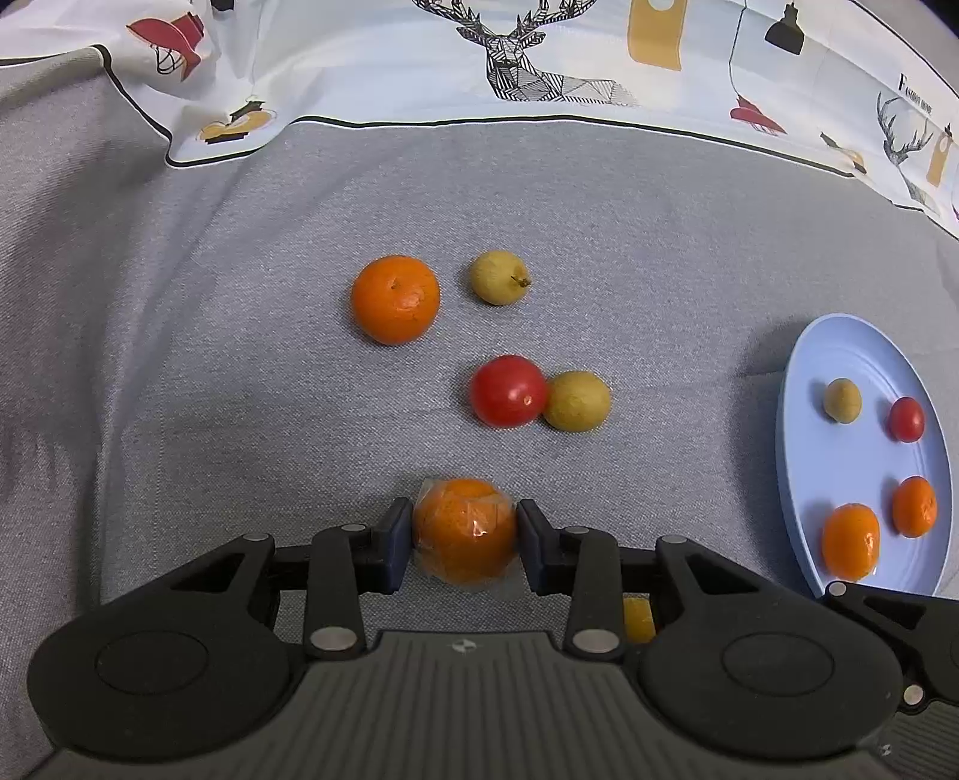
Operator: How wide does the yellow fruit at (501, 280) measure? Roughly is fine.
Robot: 3 cm
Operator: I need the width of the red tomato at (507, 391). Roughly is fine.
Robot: 3 cm
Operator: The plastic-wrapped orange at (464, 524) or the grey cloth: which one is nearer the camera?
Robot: The plastic-wrapped orange
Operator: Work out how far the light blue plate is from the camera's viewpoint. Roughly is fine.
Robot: 19 cm
